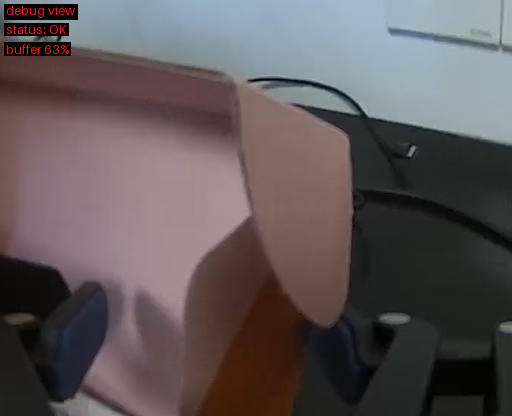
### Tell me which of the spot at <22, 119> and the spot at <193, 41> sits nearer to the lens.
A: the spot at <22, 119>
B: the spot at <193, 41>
A: the spot at <22, 119>

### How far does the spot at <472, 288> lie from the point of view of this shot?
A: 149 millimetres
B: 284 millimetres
B: 284 millimetres

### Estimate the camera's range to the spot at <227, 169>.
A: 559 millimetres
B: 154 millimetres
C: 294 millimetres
B: 154 millimetres

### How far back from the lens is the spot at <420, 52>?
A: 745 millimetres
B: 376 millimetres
B: 376 millimetres

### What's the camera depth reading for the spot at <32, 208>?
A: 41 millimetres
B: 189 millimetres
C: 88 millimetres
B: 189 millimetres

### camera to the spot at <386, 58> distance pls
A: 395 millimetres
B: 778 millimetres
A: 395 millimetres

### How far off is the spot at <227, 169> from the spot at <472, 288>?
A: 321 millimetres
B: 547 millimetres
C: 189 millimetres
C: 189 millimetres

